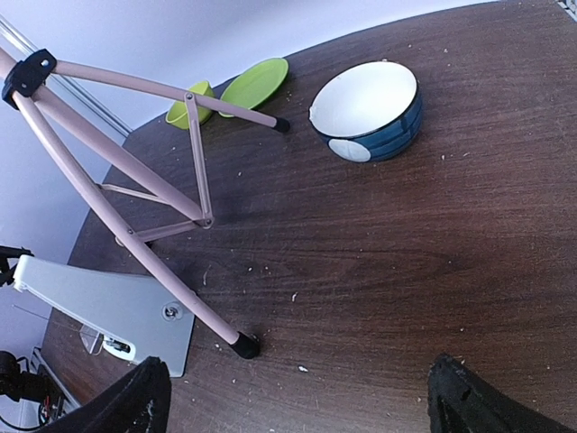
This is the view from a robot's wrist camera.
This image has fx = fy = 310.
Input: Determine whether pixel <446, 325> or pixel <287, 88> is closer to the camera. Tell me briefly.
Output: pixel <446, 325>
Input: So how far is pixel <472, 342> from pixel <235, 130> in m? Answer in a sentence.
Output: That's roughly 0.444 m.
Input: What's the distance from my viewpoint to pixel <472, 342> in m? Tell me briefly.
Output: Approximately 0.182 m.
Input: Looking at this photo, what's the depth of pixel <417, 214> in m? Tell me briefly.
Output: Depth: 0.257 m.
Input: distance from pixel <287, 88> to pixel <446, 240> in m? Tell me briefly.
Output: 0.358 m or so.
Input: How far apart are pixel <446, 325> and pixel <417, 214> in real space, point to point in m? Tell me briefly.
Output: Somewhere around 0.101 m.
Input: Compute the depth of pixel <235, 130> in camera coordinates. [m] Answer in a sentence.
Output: The camera is 0.487 m from pixel <235, 130>.
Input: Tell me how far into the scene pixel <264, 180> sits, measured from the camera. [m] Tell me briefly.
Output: About 0.384 m from the camera.
